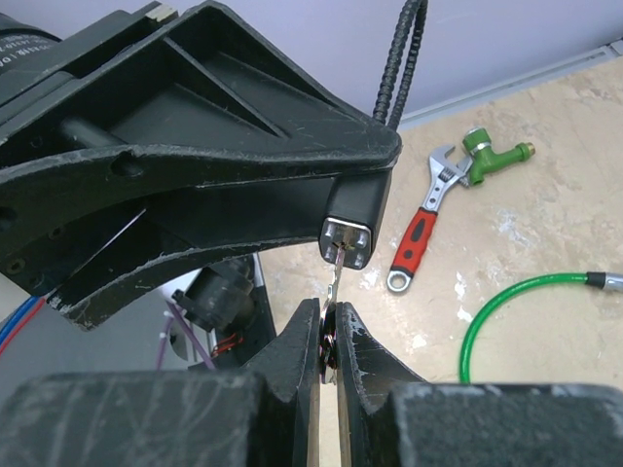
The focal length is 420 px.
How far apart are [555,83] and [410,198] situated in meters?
0.325

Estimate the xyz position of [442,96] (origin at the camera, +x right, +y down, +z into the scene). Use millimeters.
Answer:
(238, -248, 756)

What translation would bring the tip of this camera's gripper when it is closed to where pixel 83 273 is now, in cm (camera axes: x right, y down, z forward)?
(-8.8, -1.4, 0.7)

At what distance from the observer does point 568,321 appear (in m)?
0.508

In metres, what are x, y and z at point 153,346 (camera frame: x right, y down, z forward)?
(-0.225, 0.162, 0.612)

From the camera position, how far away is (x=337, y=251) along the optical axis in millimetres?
145

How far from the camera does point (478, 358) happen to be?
51.2cm

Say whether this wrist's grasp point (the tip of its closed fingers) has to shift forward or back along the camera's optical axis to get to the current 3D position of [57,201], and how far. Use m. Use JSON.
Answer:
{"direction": "back", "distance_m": 0.032}

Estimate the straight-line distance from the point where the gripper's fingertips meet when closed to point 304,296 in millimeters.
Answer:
460

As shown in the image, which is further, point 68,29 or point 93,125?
point 68,29

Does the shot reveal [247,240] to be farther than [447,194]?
No

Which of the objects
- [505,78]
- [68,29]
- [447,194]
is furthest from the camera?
[505,78]

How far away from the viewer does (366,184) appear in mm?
135

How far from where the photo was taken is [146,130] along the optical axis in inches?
5.21

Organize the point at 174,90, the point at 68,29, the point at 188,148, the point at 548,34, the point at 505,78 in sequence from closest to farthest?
the point at 188,148 < the point at 174,90 < the point at 68,29 < the point at 548,34 < the point at 505,78

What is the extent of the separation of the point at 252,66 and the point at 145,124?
0.137ft

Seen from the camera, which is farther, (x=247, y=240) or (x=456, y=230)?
(x=456, y=230)

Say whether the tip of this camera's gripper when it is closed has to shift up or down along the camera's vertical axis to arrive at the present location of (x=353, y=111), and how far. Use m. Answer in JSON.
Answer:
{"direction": "up", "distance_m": 0.068}

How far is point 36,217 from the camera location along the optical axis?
11.4cm

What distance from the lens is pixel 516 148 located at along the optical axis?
0.613 metres

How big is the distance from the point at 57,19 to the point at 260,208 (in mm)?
499

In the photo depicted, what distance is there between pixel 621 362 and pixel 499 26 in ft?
1.711

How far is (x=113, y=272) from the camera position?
0.155 metres

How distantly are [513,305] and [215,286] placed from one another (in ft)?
1.228

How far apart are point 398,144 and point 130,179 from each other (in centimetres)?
8.1

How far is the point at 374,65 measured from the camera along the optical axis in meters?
0.669

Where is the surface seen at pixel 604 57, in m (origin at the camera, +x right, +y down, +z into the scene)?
(0.506, -0.303, 0.696)
